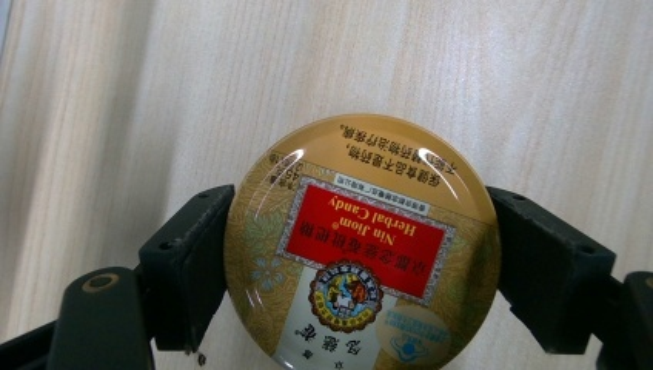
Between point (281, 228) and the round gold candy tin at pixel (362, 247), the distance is 0.8 in.
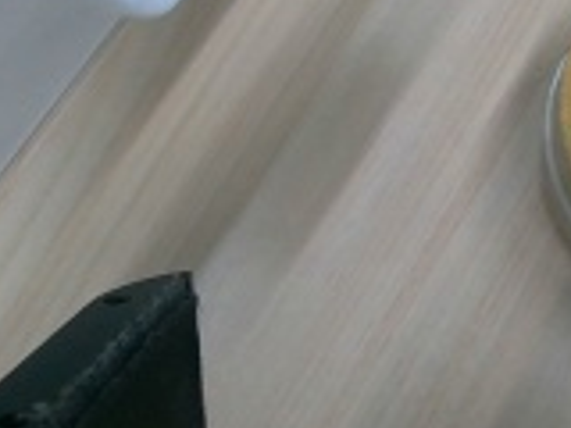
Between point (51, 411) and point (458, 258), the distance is 3.9 in.
